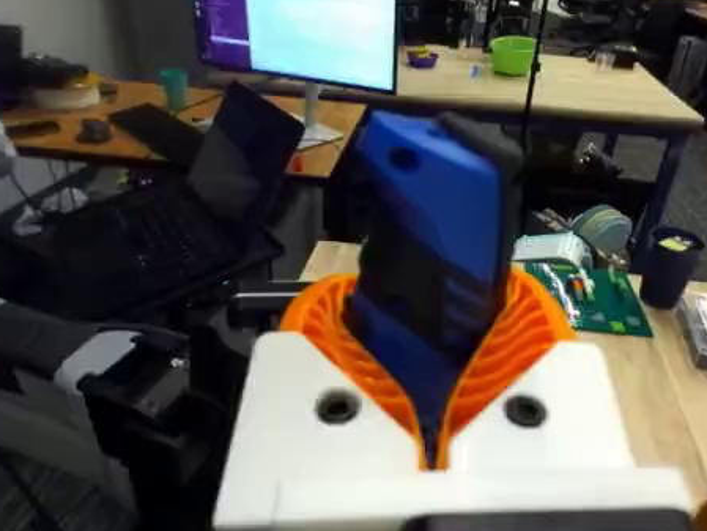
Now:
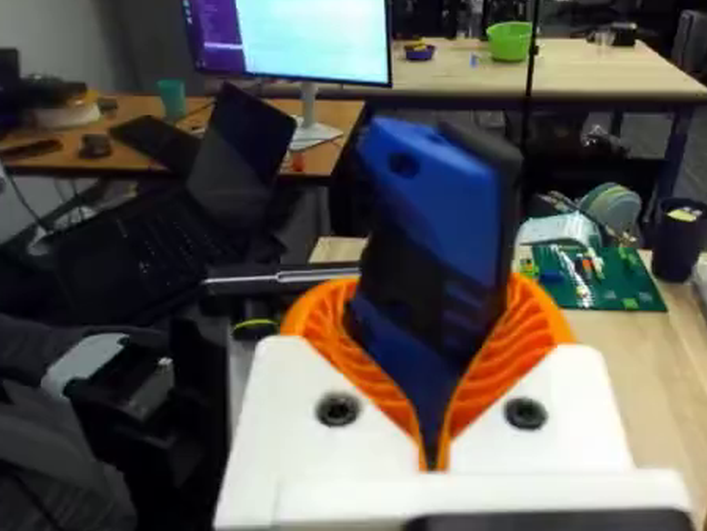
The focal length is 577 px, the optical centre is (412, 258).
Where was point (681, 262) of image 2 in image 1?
[668, 290]
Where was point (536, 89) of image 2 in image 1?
[535, 104]
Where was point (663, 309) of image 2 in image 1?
[649, 334]
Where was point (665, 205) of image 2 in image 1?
[657, 234]
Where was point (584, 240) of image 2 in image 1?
[576, 261]
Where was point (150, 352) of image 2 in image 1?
[162, 351]
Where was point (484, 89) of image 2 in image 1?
[483, 101]
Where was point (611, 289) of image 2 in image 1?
[600, 311]
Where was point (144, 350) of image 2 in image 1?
[156, 349]
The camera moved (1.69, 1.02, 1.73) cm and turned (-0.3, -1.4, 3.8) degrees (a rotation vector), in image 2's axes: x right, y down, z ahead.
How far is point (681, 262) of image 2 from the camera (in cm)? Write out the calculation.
Same point in image 1: (668, 290)
Lens distortion: small
Without the rotation = (668, 290) rotated by (0.3, 1.4, -3.8) degrees = (686, 270)
Shift in y = 270 - 262 = 8 px, too small to triangulate
Estimated depth ≈ 82.2 cm
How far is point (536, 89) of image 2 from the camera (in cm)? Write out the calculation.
Same point in image 1: (535, 104)
Lens distortion: small
Without the rotation = (535, 104) rotated by (0.3, 1.4, -3.8) degrees = (539, 92)
Shift in x = 539 - 536 = 3 px, too small to triangulate
Estimated depth ≈ 250.0 cm
